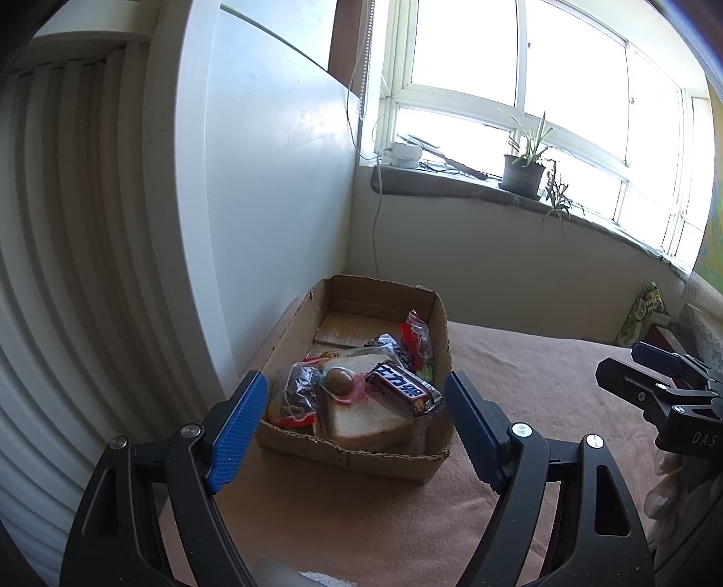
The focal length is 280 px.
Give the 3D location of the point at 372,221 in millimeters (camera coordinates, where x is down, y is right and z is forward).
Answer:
(-225, 46, 778)

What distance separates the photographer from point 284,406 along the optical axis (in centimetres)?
22.2

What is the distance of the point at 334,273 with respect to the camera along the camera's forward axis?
28.55 inches

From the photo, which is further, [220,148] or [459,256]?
[459,256]

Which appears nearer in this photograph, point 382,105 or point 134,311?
point 134,311

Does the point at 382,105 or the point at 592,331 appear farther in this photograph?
the point at 382,105

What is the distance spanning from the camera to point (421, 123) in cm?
122.0

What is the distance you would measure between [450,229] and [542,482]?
0.772 metres

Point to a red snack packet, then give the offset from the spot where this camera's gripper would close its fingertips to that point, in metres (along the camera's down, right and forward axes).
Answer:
[416,337], offset (0.006, 0.065, 0.162)

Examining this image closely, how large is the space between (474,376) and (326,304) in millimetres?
230

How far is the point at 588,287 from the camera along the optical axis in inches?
28.37

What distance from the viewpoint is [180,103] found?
0.119 m

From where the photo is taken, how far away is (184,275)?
182 mm

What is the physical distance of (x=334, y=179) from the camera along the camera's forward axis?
0.559 metres

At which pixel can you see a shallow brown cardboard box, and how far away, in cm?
[361,455], 17.3 cm

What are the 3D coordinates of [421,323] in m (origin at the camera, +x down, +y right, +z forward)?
(0.030, 0.080, 0.332)

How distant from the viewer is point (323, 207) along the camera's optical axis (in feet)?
1.715

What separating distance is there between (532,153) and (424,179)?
0.368 meters

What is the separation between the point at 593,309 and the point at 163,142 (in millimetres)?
1197
